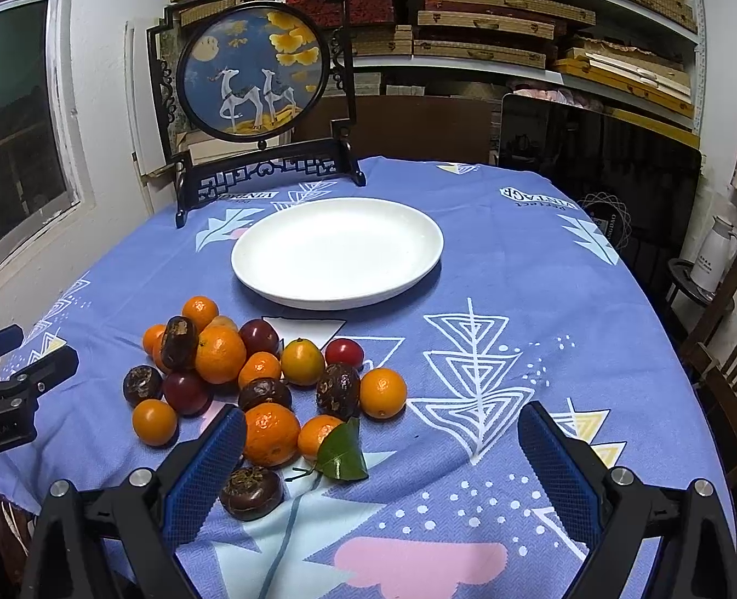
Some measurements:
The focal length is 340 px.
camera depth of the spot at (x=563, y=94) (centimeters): 105.6
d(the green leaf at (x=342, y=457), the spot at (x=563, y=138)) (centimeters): 137.2
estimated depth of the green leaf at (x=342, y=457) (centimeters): 18.6
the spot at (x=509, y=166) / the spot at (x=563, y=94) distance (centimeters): 44.6
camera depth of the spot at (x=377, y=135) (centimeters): 130.6
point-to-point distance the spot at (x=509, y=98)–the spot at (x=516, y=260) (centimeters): 100.6
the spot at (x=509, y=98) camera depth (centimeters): 103.7
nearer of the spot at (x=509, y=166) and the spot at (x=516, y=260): spot at (x=516, y=260)
